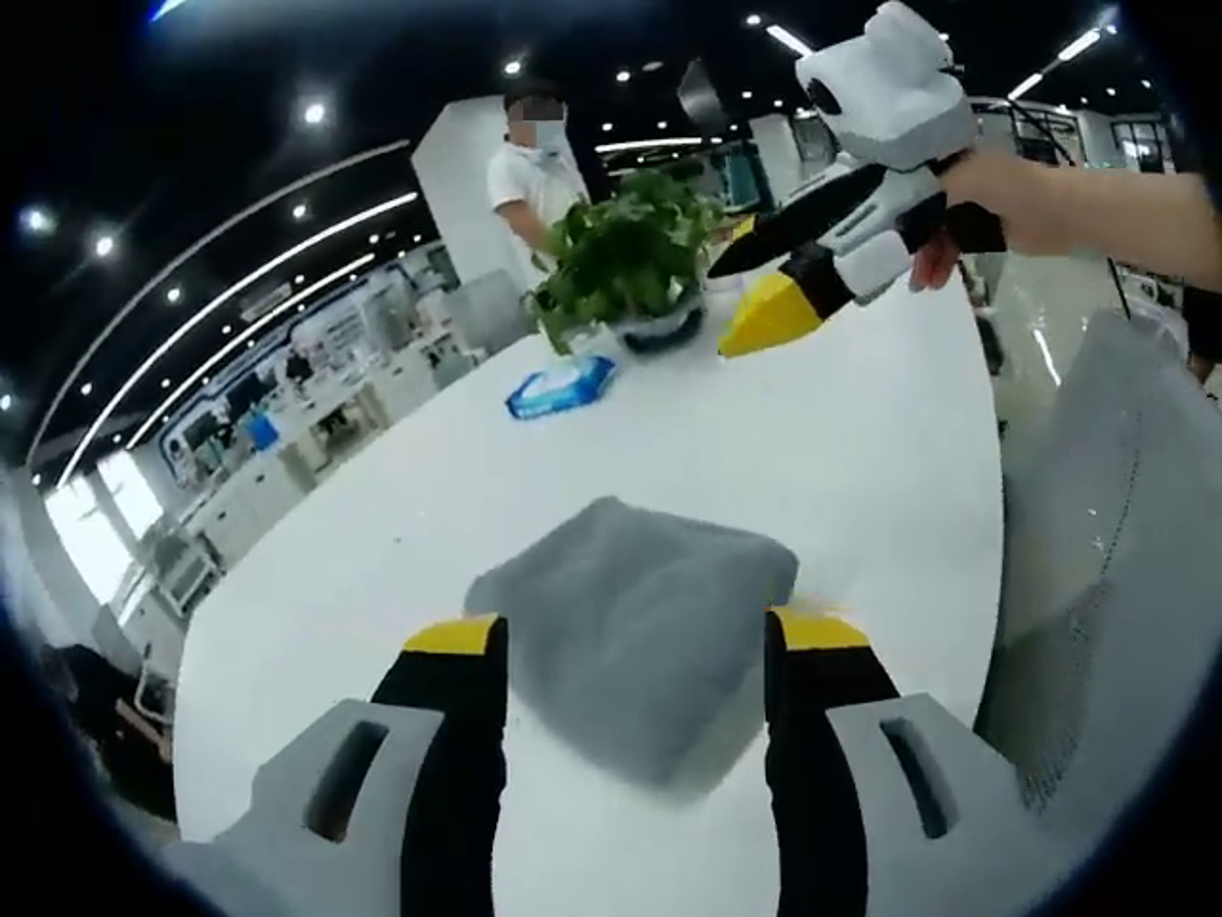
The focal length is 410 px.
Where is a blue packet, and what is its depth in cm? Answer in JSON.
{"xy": [566, 386], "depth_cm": 61.3}
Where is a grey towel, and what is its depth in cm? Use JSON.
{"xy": [634, 606], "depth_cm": 23.4}
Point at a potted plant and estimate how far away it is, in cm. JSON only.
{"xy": [631, 249], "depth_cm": 57.6}
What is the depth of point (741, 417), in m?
0.442
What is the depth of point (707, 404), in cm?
49.2
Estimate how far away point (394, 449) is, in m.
0.791
